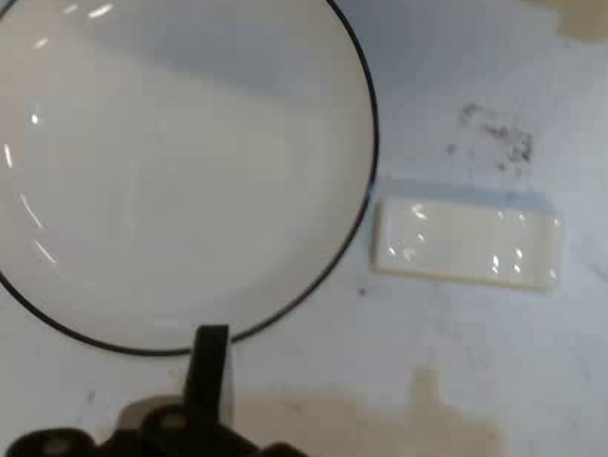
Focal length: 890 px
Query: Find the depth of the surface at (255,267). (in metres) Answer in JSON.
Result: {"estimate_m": 0.381}
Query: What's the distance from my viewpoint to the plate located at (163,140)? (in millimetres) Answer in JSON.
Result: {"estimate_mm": 393}
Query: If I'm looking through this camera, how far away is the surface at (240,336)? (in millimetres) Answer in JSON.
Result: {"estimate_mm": 370}
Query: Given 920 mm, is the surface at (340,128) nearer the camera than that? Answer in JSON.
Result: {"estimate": true}
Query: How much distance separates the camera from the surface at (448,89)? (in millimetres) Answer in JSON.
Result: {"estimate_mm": 387}
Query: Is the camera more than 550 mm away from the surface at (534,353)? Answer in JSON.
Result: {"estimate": false}
